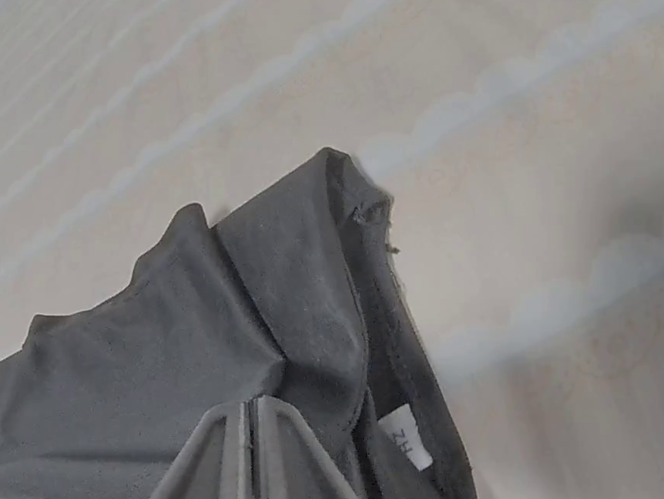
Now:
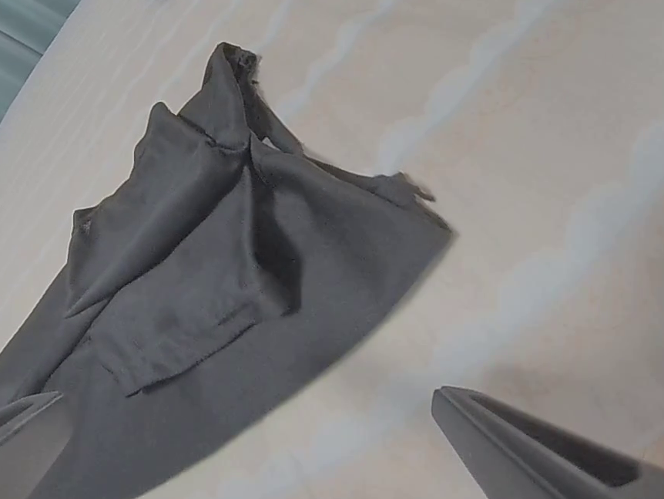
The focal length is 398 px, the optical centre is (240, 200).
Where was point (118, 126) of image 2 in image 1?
[111, 142]
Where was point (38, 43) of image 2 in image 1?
out of view
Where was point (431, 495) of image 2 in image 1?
out of view
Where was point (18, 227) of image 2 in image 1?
out of view
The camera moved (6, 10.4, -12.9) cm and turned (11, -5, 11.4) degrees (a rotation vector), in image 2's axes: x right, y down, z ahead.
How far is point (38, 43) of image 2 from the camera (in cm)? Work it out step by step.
Match in image 1: out of view, so can't triangulate
Depth by eye ≈ 153.3 cm
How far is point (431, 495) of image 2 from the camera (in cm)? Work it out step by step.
Match in image 1: out of view, so can't triangulate
Depth by eye ≈ 10.0 cm
